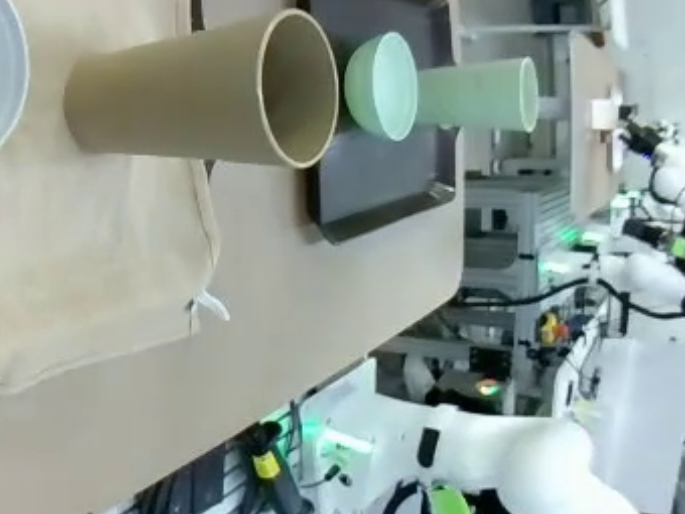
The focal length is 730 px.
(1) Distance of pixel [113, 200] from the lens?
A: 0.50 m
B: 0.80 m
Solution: A
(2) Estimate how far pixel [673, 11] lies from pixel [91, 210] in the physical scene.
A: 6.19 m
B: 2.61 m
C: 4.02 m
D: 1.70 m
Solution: C
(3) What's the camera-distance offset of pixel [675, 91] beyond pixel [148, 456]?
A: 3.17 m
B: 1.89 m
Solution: A
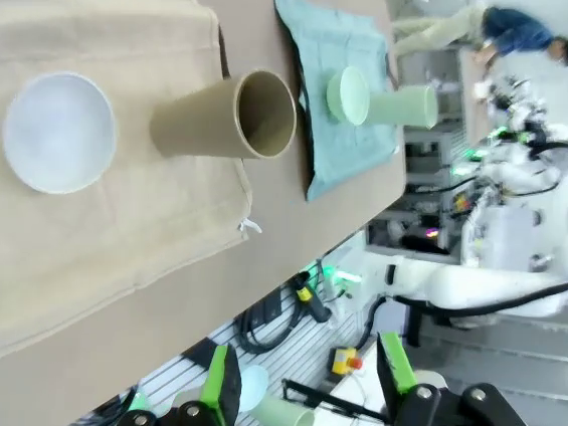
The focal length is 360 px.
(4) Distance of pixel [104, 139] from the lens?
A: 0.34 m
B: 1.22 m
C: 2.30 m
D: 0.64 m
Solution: A
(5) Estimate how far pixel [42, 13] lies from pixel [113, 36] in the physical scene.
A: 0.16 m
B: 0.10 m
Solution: B
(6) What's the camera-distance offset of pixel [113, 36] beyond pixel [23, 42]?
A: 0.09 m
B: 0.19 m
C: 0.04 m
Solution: A
